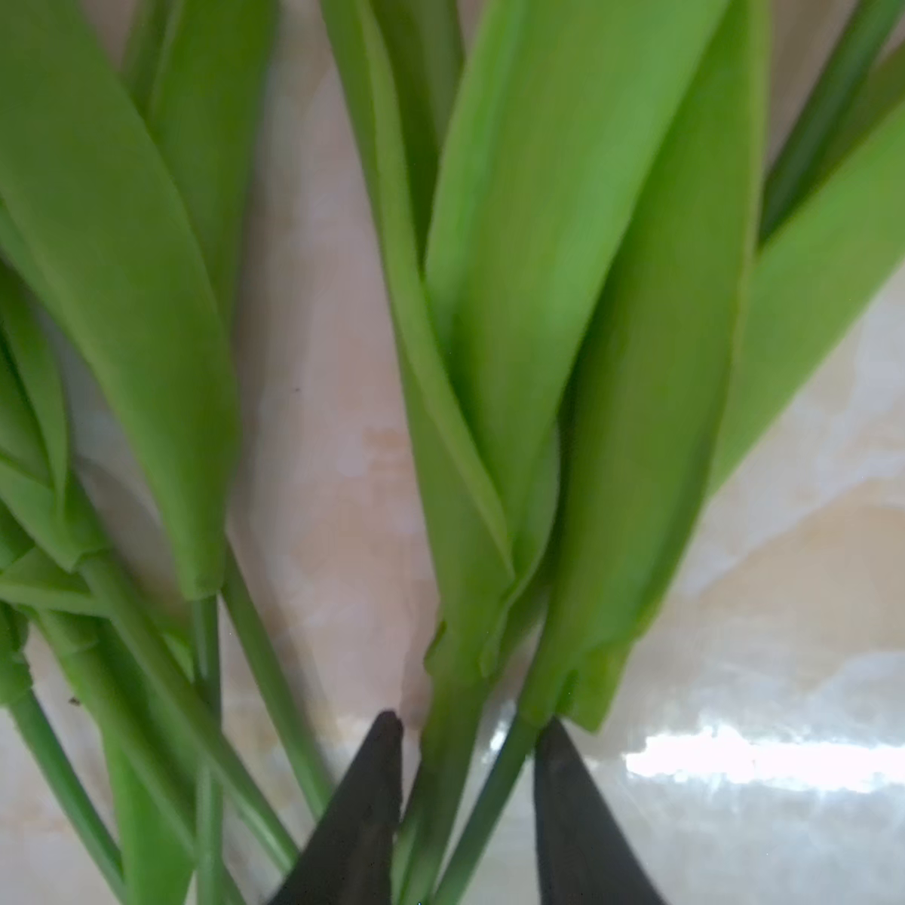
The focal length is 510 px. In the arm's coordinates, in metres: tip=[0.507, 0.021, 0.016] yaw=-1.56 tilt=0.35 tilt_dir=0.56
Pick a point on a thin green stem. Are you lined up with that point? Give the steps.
Thin green stem: pixel (38, 737)
Spot straight below the gripper: (459, 744)
Error right in the image ≈ -0.089 m
Error up in the image ≈ -0.007 m
Image right, in the arm's axes = (cos(yaw), sin(yaw)) = (cos(-1.56), sin(-1.56)) = (0.011, -1.000)
Image up, in the arm's axes = (-sin(yaw), cos(yaw)) = (1.000, 0.011)
Move = error right × image right + error up × image up = -0.089 × (0.011, -1.000) + (-0.007) × (1.000, 0.011) = (-0.008, 0.089) m
New position = tip + move = (0.507, 0.021) + (-0.008, 0.089) = (0.499, 0.110) m
Length of the move = √((-0.008)² + 0.089²) = 0.089 m
Lined up (within 0.02 m)? 0.089 ≥ 0.02, so no
